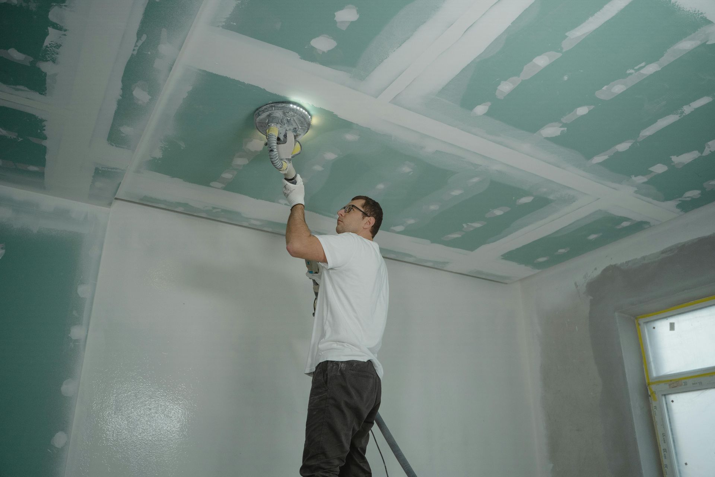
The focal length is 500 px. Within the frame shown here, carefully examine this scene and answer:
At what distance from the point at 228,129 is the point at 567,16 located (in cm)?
154

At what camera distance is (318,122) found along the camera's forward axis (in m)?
2.34

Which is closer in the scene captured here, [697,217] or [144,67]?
[144,67]

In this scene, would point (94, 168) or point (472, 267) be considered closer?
point (94, 168)

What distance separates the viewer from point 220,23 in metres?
1.82

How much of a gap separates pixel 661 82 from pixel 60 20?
2388 millimetres

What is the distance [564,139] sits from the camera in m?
2.47

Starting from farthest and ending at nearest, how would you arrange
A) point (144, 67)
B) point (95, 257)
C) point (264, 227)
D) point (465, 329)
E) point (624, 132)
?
point (465, 329), point (264, 227), point (95, 257), point (624, 132), point (144, 67)

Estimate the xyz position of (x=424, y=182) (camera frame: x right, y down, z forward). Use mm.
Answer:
(385, -323, 2861)

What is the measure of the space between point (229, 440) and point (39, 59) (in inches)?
85.0

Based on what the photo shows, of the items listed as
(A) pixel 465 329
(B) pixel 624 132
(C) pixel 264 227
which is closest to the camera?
(B) pixel 624 132

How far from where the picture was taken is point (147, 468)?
2.65 meters

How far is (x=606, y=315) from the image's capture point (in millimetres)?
3656

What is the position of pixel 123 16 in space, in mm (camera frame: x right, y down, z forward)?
(-821, -781, 1744)

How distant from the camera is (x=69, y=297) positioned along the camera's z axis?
2.77 metres

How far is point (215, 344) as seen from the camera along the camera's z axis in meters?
3.04

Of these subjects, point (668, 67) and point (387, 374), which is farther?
point (387, 374)

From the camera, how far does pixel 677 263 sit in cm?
329

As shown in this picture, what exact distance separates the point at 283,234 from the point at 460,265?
149 cm

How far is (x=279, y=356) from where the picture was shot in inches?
126

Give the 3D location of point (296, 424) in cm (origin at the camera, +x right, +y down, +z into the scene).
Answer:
(-38, 117, 311)

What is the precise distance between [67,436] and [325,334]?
1.56 meters

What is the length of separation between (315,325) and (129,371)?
4.36 ft
